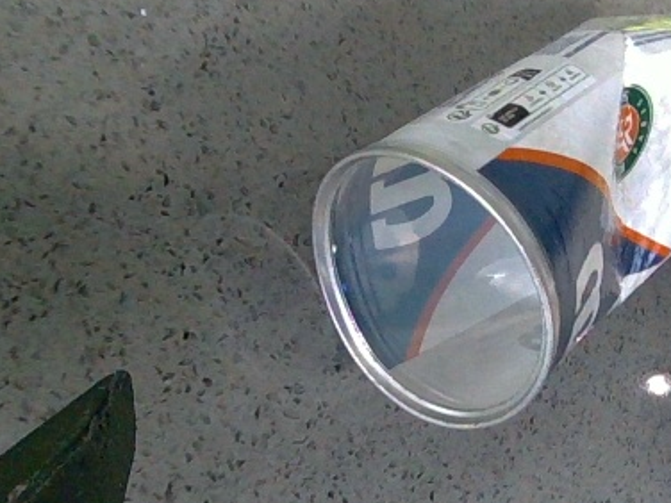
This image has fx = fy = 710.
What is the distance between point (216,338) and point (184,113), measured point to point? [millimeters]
61 mm
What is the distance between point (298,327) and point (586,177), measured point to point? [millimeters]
87 mm
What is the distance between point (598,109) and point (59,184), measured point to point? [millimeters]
140 mm
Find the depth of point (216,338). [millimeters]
187 mm
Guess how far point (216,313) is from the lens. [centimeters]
18.8 cm
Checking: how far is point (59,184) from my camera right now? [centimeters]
17.0 cm
